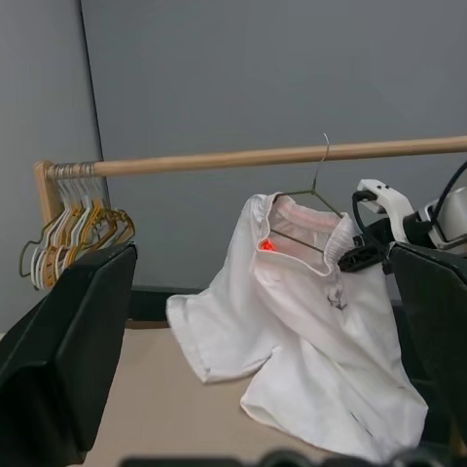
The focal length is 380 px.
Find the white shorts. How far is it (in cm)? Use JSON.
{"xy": [304, 332], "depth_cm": 52.3}
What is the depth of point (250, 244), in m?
0.57
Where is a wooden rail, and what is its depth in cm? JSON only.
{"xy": [236, 157], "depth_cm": 64.7}
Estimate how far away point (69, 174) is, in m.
0.68
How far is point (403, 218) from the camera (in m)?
0.43
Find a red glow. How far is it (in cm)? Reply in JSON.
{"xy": [265, 244], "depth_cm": 55.0}
